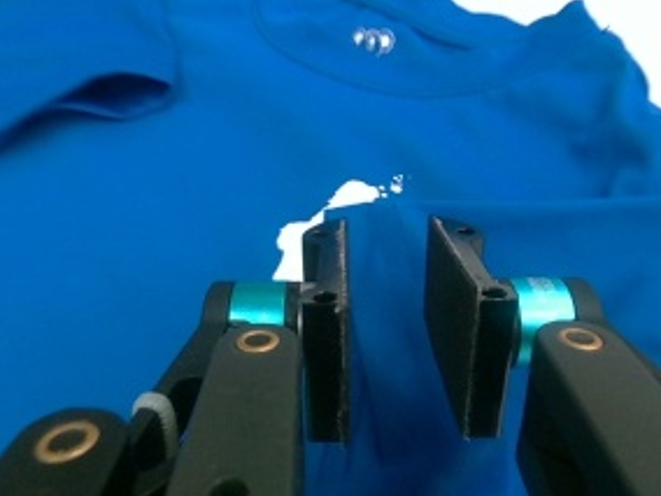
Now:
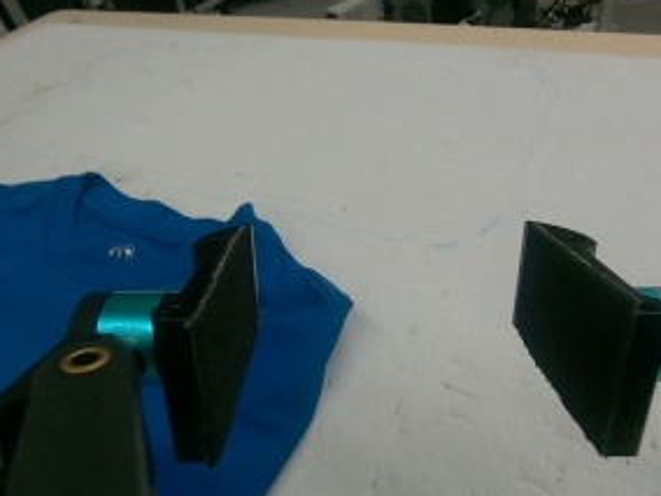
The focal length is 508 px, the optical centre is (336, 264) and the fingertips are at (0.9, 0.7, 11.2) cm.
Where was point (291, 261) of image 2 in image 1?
[649, 103]
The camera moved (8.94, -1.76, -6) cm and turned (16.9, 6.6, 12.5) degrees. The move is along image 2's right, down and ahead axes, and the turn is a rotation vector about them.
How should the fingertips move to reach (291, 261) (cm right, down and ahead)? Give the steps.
Same point in image 1: (649, 103)
Lens distortion: small
With the camera's turn undone = (649, 103) rotated by (-16.9, -6.6, -12.5) degrees = (536, 211)
Disparity in x = 536 - 291 = 245 px
Pixels from centre = 536 - 336 = 200 px
Depth = (focal length * move right - pixels from centre * move ahead) / disparity = (508 * 8.94 - 200 * (-6)) / 245 = (4541.52 - (-1200)) / 245 = 5741.52 / 245 = 23.4 cm
Right of the camera = (x - centre x) * depth / focal length = (291 - 336) * 23.4 / 508 = -2.1 cm
Down from the camera = (y - centre y) * depth / focal length = (261 - 264) * 23.4 / 508 = -0.1 cm
From the fingertips = (right, down, depth) - fingertips = (-2.1, -0.1, 23.4) - (0.9, 0.7, 11.2) = (-3.0, -0.8, 12.2) cm
Between the fingers? no
